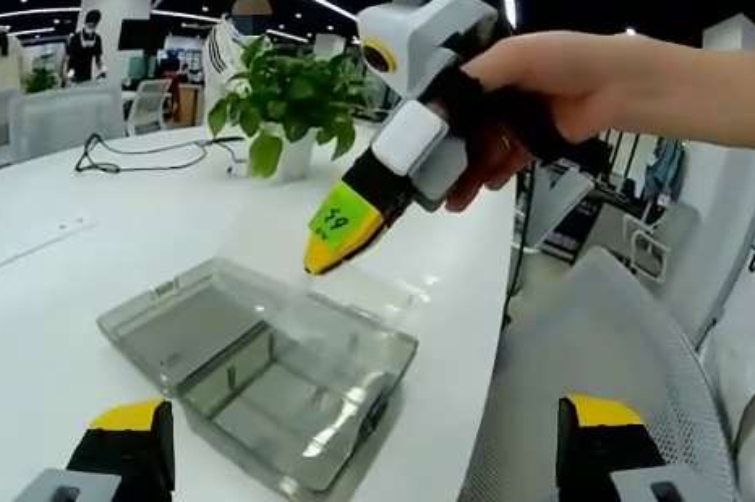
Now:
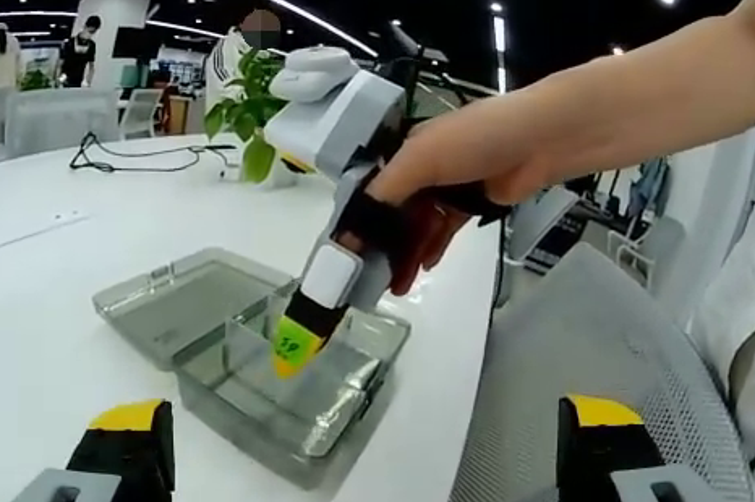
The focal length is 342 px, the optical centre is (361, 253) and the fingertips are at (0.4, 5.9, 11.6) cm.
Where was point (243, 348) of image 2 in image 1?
[249, 369]
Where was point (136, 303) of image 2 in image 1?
[141, 321]
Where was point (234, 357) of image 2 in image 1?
[239, 377]
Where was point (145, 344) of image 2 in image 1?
[150, 367]
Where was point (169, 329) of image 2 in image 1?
[174, 352]
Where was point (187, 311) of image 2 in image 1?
[191, 330]
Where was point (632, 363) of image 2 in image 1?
[642, 381]
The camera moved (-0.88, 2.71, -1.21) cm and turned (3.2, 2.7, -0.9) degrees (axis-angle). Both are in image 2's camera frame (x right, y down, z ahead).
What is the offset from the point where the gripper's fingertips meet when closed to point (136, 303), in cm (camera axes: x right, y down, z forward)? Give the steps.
Same point in image 1: (141, 321)
Lens distortion: too large to triangulate
Estimated depth ≈ 24.5 cm
Right of the camera ≈ -19.3 cm
Down from the camera ≈ 4.3 cm
From the fingertips = (right, down, depth) - fingertips = (-19.3, 4.3, 24.5) - (0.4, 5.9, 11.6) = (-19.7, -1.6, 12.9) cm
Between the fingers? no
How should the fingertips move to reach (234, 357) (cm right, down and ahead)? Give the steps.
Same point in image 1: (239, 377)
Lens distortion: too large to triangulate
Estimated depth ≈ 24.1 cm
Right of the camera ≈ -9.8 cm
Down from the camera ≈ 8.0 cm
From the fingertips = (right, down, depth) - fingertips = (-9.8, 8.0, 24.1) - (0.4, 5.9, 11.6) = (-10.2, 2.1, 12.5) cm
Between the fingers? no
